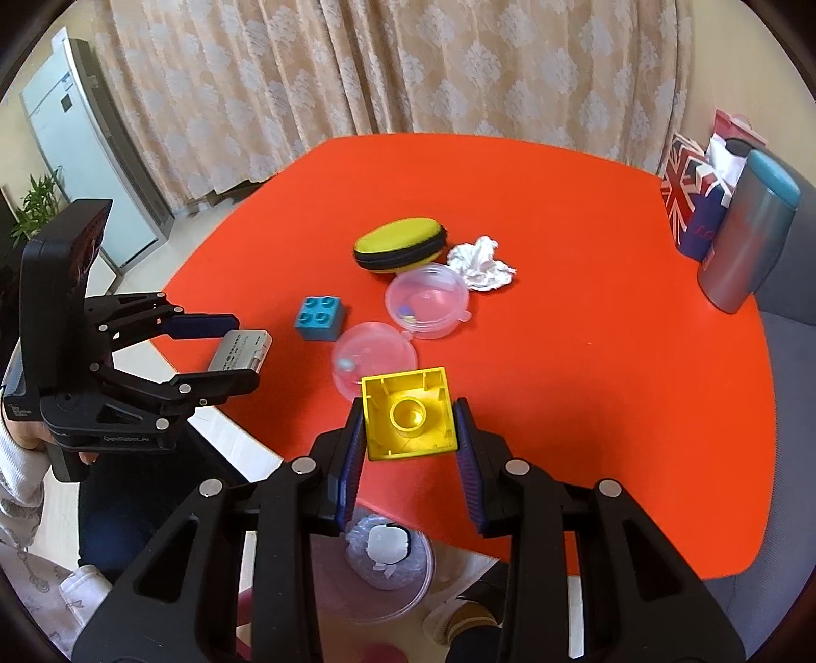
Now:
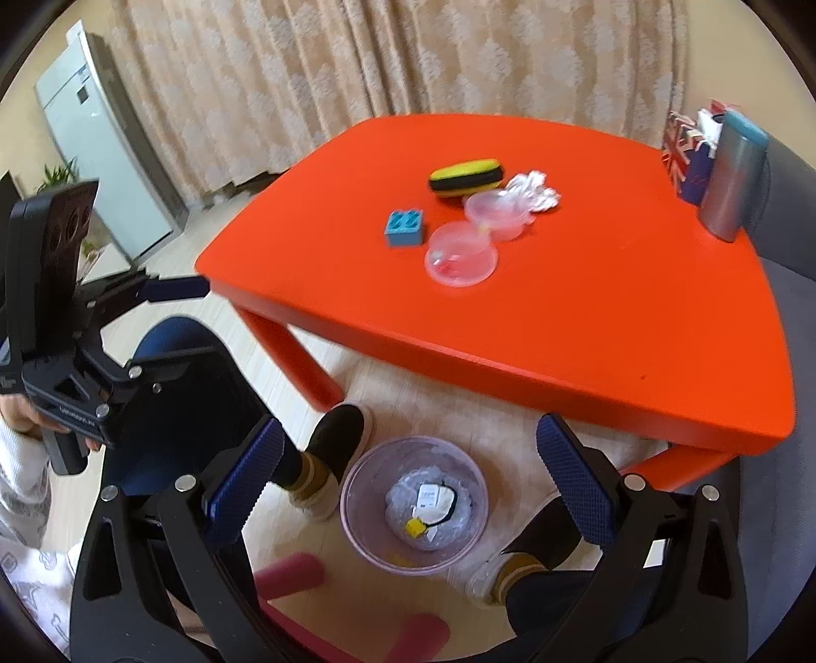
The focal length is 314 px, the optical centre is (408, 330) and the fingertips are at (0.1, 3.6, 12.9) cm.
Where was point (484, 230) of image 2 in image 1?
[406, 328]
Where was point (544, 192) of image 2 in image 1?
[494, 266]
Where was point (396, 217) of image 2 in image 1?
[309, 305]
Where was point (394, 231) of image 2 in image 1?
[303, 325]
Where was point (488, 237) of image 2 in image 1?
[409, 339]
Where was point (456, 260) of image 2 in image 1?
[365, 371]
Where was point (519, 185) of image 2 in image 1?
[461, 260]
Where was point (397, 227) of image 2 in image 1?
[306, 321]
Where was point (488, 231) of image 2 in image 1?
[411, 329]
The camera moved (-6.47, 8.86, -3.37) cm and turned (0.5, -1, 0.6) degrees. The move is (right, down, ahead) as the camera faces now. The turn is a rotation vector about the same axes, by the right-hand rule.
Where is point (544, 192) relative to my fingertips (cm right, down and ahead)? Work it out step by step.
Same point in image 1: (494, 266)
Lens distortion: too large to triangulate
Depth by eye ≈ 27.2 cm
Right of the camera ≈ 13.7 cm
Down from the camera ≈ -13.9 cm
Offset = (right, down, depth) - fingertips = (13.7, -13.9, 27.2) - (0.1, 3.6, 12.9) = (13.6, -17.5, 14.3) cm
Between the fingers? no
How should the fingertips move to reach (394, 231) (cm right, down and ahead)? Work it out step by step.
Same point in image 1: (303, 325)
Lens distortion: small
Corrected for the turn = (303, 325) rotated by (-0.5, 1, -0.6) degrees = (309, 329)
Parallax in y = 329 - 231 = 98 px
Pixels from centre = 329 - 330 = -1 px
Depth = (focal length · move down - pixels from centre · move ahead) / parallax = (314 · 8.86 - (-1) · (-3.37)) / 98 = (2782.04 - 3.37) / 98 = 2778.67 / 98 = 28.4 cm
Right of the camera ≈ -1.3 cm
Down from the camera ≈ -9.3 cm
Offset = (right, down, depth) - fingertips = (-1.3, -9.3, 28.4) - (0.1, 3.6, 12.9) = (-1.4, -12.9, 15.5) cm
Between the fingers? no
